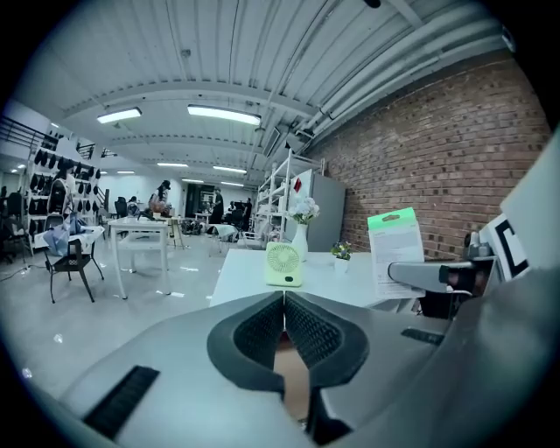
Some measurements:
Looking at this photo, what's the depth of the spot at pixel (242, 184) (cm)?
412 cm.
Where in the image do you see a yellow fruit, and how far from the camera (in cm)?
I'd need a view that shows the yellow fruit, and this one doesn't.
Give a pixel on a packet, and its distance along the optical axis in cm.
(395, 254), 15 cm
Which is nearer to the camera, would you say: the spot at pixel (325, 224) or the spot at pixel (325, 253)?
The spot at pixel (325, 253).
